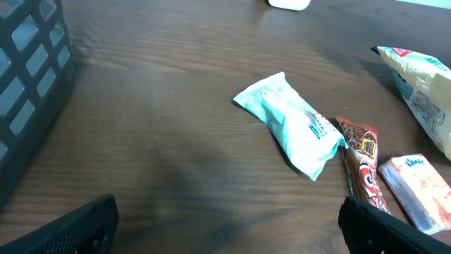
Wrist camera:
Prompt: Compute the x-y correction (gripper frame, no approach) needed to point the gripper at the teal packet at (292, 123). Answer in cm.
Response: Move 6.7 centimeters right and 2.7 centimeters down.

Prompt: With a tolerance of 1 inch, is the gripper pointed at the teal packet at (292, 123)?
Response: No.

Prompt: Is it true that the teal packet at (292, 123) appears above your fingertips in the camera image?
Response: Yes.

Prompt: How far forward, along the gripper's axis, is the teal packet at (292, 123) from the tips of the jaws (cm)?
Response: It's 14.0 centimeters.

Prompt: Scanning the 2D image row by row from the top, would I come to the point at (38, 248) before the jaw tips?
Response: No.

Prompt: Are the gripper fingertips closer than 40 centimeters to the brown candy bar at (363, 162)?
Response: Yes.

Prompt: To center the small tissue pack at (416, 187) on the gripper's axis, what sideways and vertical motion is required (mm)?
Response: You'd move 188 millimeters right and 79 millimeters down.

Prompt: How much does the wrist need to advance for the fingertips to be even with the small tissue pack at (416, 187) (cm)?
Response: Approximately 10.5 centimeters.

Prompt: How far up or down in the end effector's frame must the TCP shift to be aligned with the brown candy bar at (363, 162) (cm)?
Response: Move the gripper 6.2 centimeters down.

